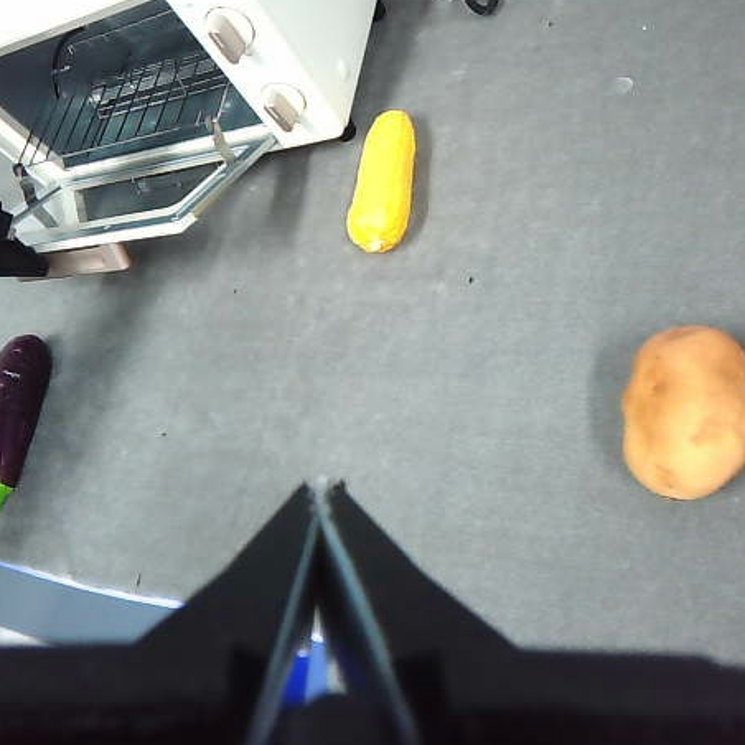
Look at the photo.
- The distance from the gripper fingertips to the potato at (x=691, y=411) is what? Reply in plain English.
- The Euclidean distance from the gripper fingertips to the potato at (x=691, y=411) is 11.5 inches.
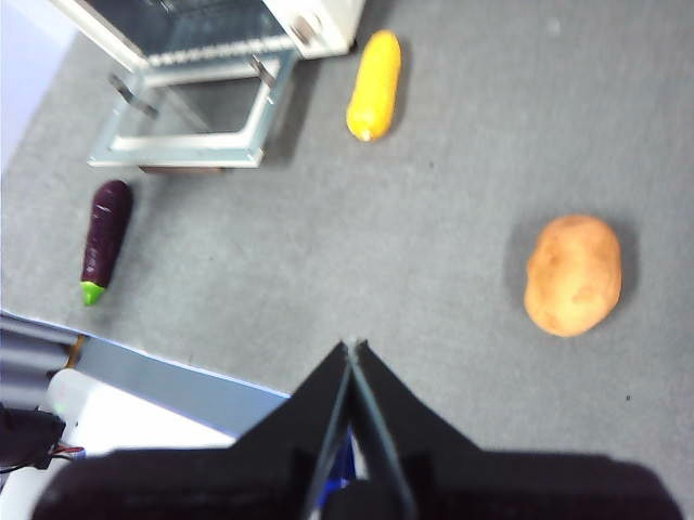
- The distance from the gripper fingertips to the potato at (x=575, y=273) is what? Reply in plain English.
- The Euclidean distance from the gripper fingertips to the potato at (x=575, y=273) is 10.2 inches.
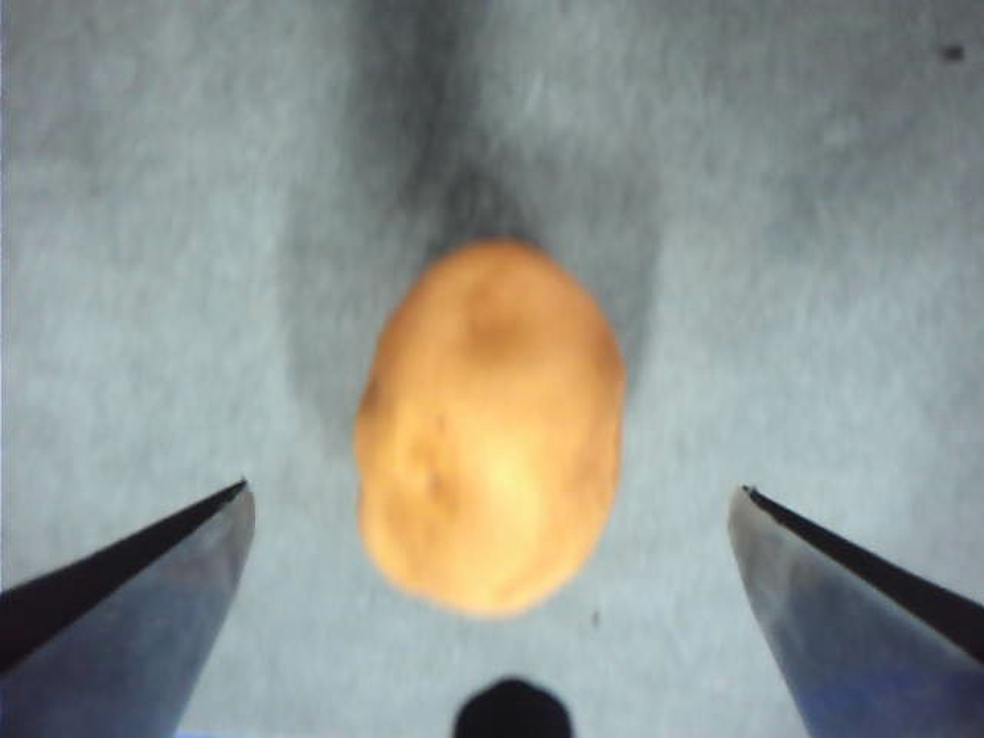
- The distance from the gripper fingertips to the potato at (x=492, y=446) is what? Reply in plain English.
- The Euclidean distance from the gripper fingertips to the potato at (x=492, y=446) is 0.5 inches.
